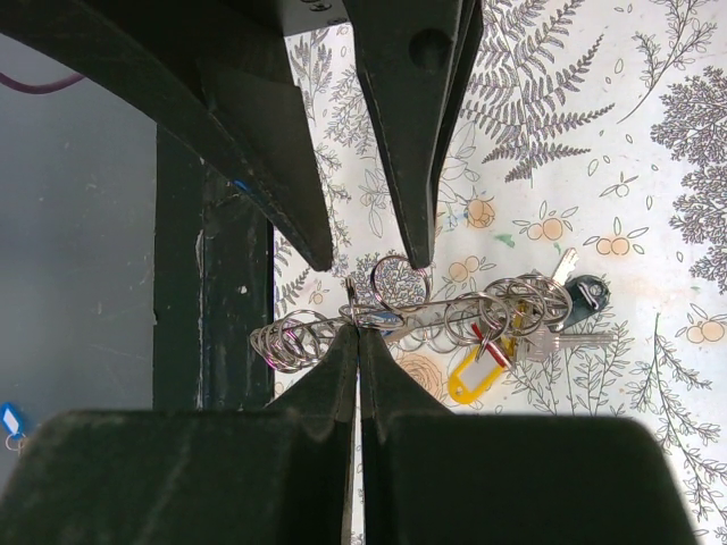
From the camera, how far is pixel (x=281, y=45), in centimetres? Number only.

13.5

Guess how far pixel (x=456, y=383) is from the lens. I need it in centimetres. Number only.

27.7

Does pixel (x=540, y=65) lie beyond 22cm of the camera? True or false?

True.

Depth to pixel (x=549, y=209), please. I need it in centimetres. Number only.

26.3

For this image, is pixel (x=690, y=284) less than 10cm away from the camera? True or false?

False.

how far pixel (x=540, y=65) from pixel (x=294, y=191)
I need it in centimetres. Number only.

21.6

